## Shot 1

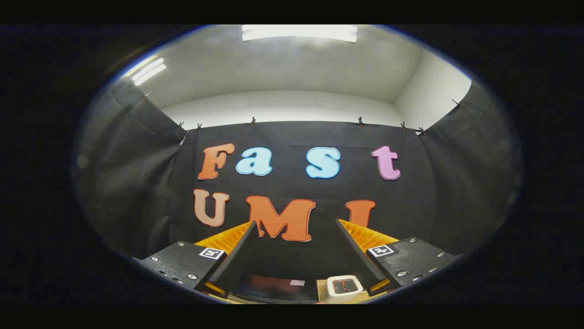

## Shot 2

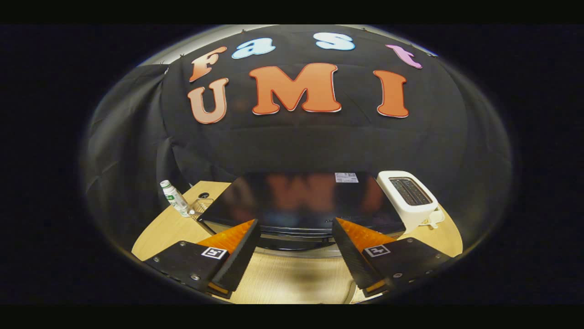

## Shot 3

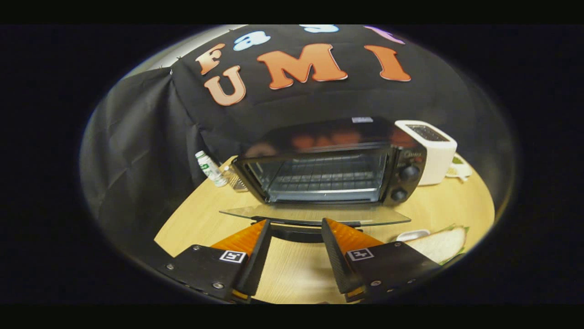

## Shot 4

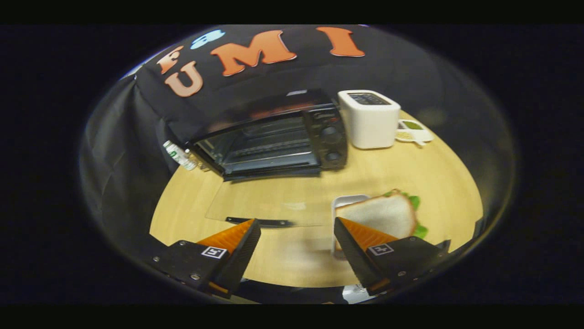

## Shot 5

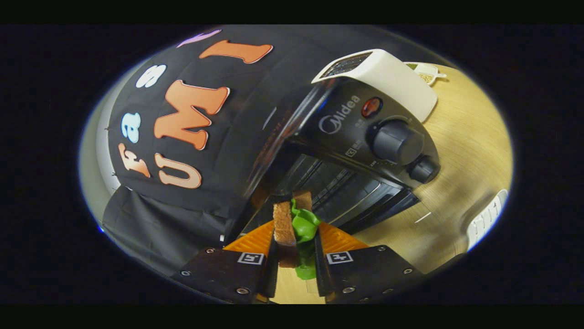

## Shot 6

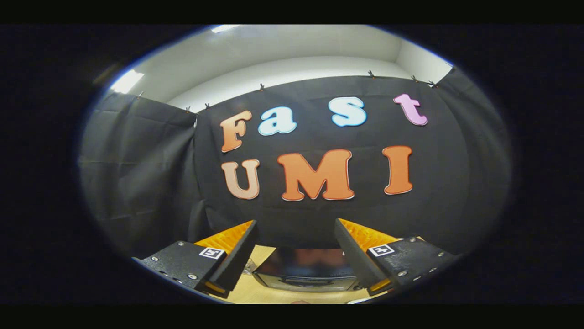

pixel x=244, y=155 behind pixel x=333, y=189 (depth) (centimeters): 16
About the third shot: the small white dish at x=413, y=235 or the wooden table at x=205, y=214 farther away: wooden table
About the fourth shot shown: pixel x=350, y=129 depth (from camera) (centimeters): 34
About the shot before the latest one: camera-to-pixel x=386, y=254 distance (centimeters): 6
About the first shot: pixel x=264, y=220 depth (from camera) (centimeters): 79
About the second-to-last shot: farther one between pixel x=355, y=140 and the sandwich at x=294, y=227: sandwich at x=294, y=227
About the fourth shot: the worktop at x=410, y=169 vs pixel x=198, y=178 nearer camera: worktop at x=410, y=169
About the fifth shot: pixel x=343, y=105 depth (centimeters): 7
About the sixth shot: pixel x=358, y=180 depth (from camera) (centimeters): 73
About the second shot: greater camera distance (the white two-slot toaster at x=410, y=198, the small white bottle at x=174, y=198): small white bottle
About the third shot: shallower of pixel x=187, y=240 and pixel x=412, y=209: pixel x=412, y=209
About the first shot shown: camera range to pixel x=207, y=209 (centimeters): 84
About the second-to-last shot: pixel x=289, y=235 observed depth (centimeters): 11
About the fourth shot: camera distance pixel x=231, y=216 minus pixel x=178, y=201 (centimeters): -12
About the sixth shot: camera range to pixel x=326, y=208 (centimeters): 78
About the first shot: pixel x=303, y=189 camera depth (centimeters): 85
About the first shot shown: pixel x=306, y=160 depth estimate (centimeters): 92
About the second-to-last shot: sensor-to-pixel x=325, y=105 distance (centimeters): 7
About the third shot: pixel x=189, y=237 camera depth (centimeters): 39
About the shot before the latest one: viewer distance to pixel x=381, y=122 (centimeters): 8
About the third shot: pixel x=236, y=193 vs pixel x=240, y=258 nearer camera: pixel x=240, y=258
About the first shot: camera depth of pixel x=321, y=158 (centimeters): 92
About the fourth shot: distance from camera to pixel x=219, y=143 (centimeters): 39
